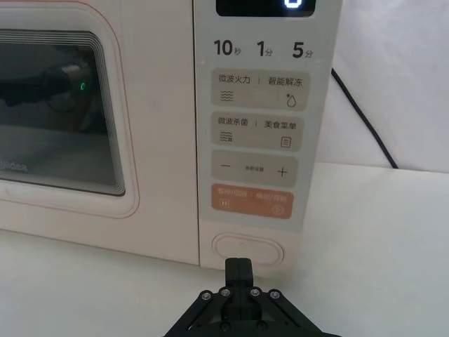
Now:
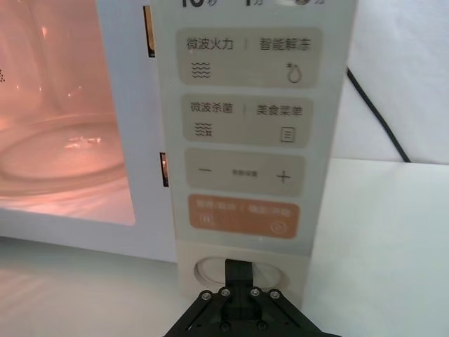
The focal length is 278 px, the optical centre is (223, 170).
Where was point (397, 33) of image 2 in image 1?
[386, 56]
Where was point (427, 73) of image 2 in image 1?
[412, 91]
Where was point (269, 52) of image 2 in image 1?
[274, 86]
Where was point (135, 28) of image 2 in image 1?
[182, 66]
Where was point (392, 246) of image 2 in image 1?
[373, 236]
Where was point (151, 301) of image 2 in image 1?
[174, 270]
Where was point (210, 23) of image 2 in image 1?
[235, 66]
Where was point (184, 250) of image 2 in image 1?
[205, 227]
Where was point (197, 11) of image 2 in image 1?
[227, 57]
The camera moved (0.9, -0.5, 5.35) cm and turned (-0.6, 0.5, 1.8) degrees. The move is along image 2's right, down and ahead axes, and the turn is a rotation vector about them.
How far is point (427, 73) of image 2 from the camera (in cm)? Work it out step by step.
Same point in image 1: (412, 91)
Lens distortion: small
Without the rotation = (412, 91) rotated by (0.6, -0.5, -1.8) degrees = (406, 82)
Disparity in x = 406 - 427 = -21 px
Pixels from centre = 406 - 223 = 183 px
Depth = (focal length × move right - pixels from centre × move ahead) / disparity = (278 × 0.9 - 183 × 5.35) / (-21) = (250.2 - 979.05) / (-21) = -728.85 / (-21) = 34.7 cm
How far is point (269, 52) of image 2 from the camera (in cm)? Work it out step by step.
Same point in image 1: (274, 86)
Lens distortion: small
Without the rotation = (274, 86) rotated by (0.6, -0.5, -1.8) degrees = (269, 81)
Disparity in y = 81 - 52 = 29 px
Pixels from centre = 81 - 170 = -89 px
Depth = (focal length × move down - pixels from centre × move ahead) / disparity = (278 × (-0.5) - (-89) × 5.35) / 29 = (-139 - (-476.15)) / 29 = 337.15 / 29 = 11.6 cm
